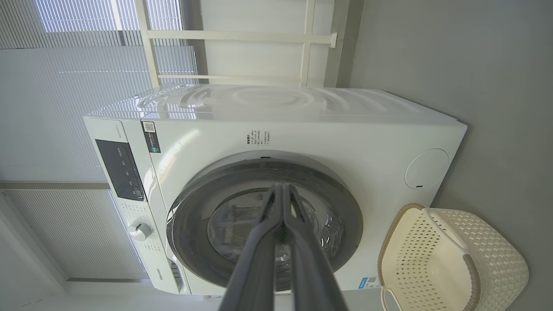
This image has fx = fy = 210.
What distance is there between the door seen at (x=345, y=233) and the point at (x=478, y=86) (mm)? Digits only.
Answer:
425
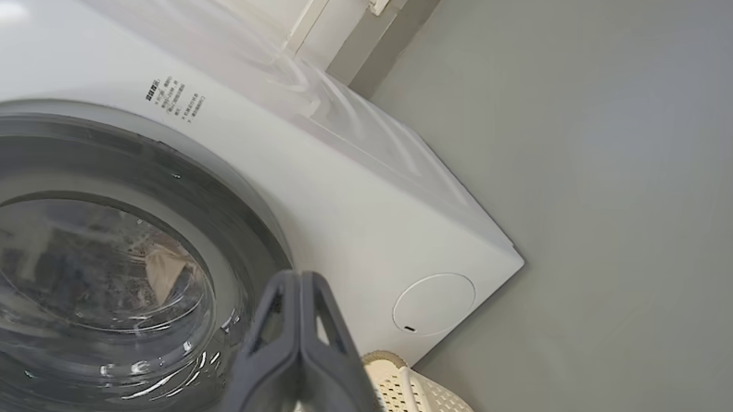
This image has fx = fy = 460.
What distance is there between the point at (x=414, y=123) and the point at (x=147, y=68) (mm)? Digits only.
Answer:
686
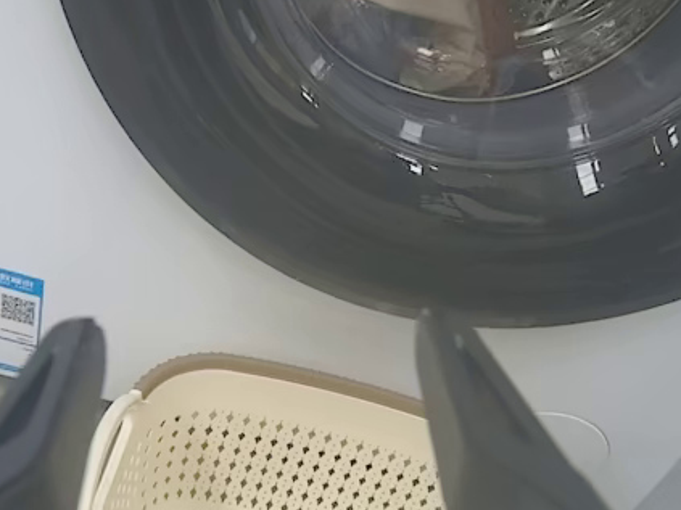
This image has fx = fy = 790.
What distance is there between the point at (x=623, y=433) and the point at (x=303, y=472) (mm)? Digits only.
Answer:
239
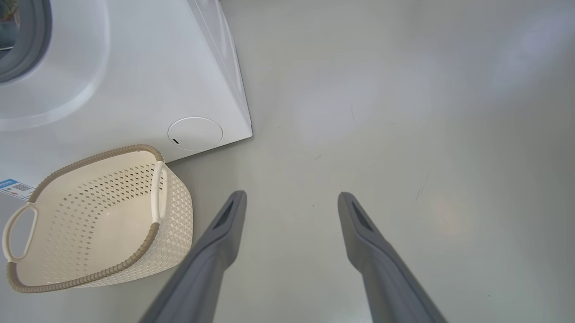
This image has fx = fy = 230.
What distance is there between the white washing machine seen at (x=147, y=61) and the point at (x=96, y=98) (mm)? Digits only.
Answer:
109
